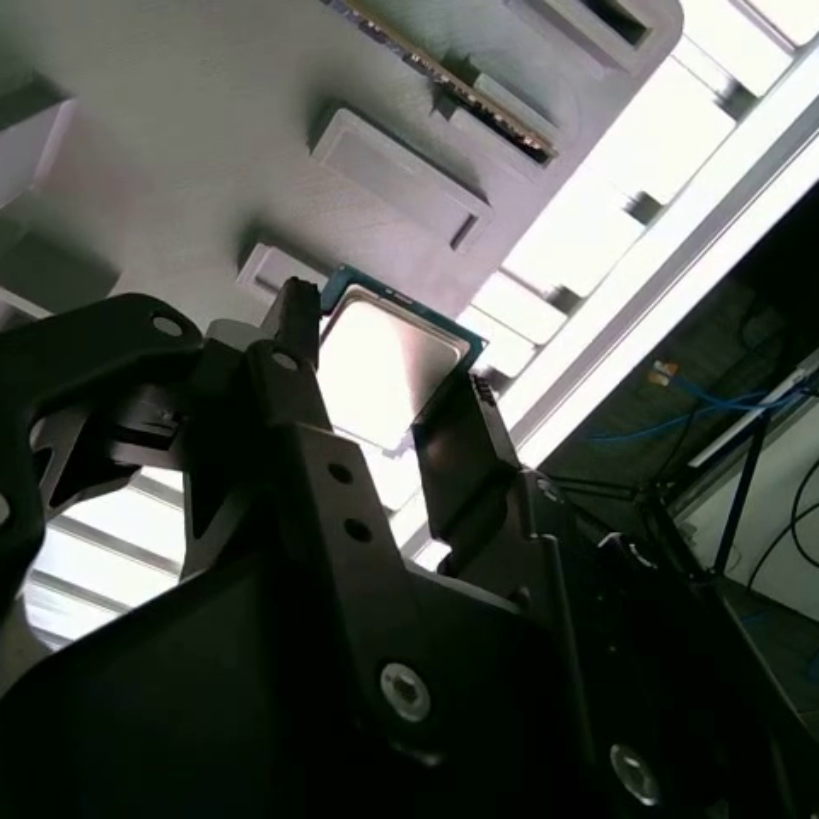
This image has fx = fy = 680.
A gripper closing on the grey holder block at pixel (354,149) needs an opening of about 0.6 inches.
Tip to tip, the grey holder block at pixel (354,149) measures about 2.2 inches.
